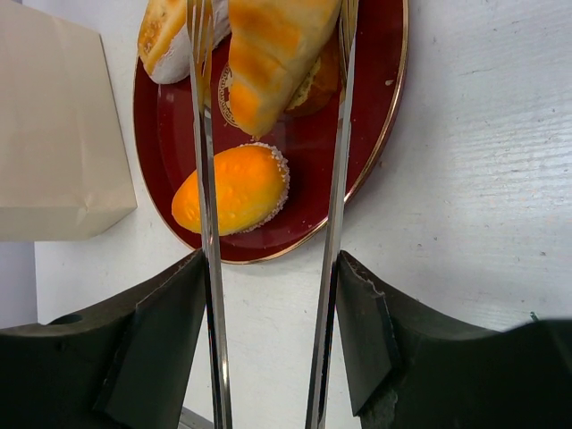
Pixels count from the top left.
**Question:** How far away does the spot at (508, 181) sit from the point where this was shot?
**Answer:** 18.6 centimetres

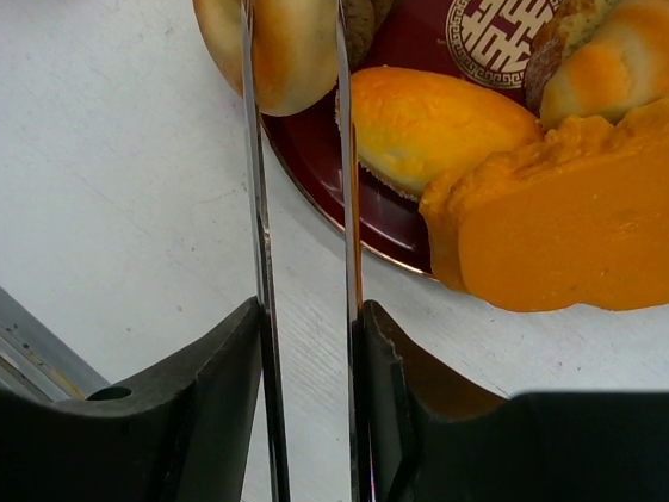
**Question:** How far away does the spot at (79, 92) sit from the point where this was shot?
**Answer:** 30.5 centimetres

